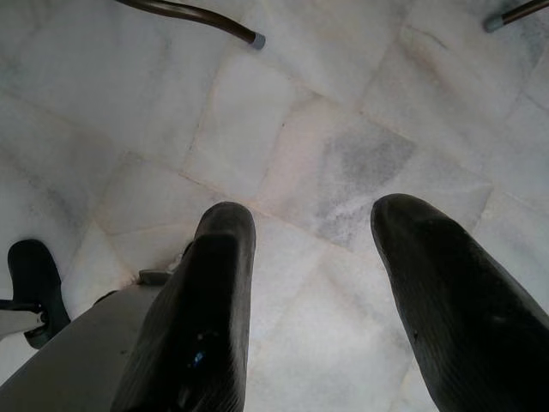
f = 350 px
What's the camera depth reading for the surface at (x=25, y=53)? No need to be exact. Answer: 0.62 meters.
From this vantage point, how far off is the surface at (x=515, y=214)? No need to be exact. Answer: 0.70 meters.
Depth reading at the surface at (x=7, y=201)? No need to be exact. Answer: 0.61 meters.
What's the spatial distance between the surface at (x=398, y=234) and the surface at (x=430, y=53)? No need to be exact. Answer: 0.73 meters.
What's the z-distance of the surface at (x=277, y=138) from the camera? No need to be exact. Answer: 0.66 meters.
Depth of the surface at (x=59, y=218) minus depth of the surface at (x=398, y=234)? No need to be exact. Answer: 0.54 meters.
